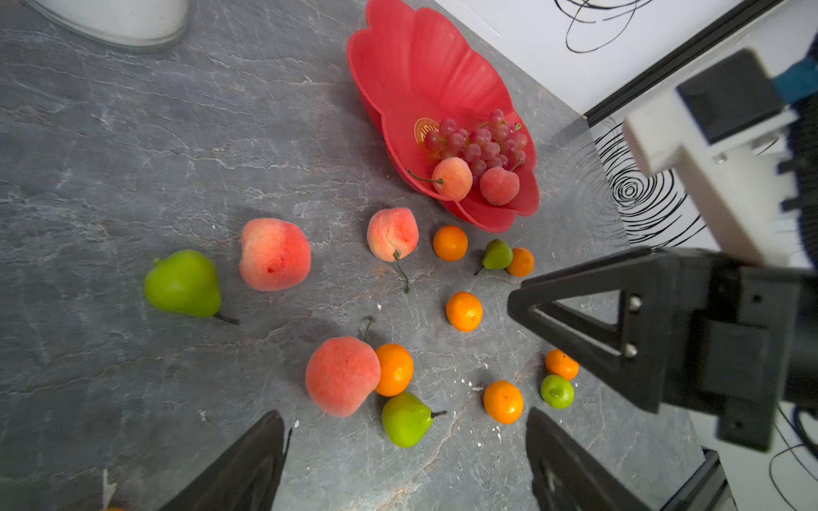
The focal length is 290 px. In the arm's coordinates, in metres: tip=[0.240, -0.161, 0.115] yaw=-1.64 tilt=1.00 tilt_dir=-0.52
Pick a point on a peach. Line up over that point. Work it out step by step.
Peach: pixel (342, 376)
Going straight down, the gripper lands at: (315, 409)
Error right in the picture: about 0.009 m
Error up in the picture: about 0.016 m
Picture right, in the arm's axes = (cos(yaw), sin(yaw)) = (cos(-1.64), sin(-1.64)) = (-0.069, -0.998)
Picture up, in the arm's axes = (-sin(yaw), cos(yaw)) = (0.998, -0.069)
Move = error right * picture right + error up * picture up = 0.009 * (-0.069, -0.998) + 0.016 * (0.998, -0.069) = (0.015, -0.010) m
New position = tip + move = (0.240, -0.161) + (0.015, -0.010) = (0.255, -0.171) m
Distance to move = sqrt(0.015^2 + (-0.010)^2) = 0.018 m
Lined up before moving (within 0.02 m)? 0.018 < 0.02, so yes
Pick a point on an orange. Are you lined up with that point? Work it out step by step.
Orange: pixel (394, 368)
Going straight down, the gripper lands at: (315, 409)
Error right in the picture: about 0.049 m
Error up in the picture: about 0.020 m
Picture right, in the arm's axes = (cos(yaw), sin(yaw)) = (cos(-1.64), sin(-1.64)) = (-0.069, -0.998)
Picture up, in the arm's axes = (-sin(yaw), cos(yaw)) = (0.998, -0.069)
Move = error right * picture right + error up * picture up = 0.049 * (-0.069, -0.998) + 0.020 * (0.998, -0.069) = (0.017, -0.050) m
New position = tip + move = (0.240, -0.161) + (0.017, -0.050) = (0.257, -0.211) m
Distance to move = sqrt(0.017^2 + (-0.050)^2) = 0.053 m
Lined up (within 0.02 m)? 0.053 >= 0.02, so no
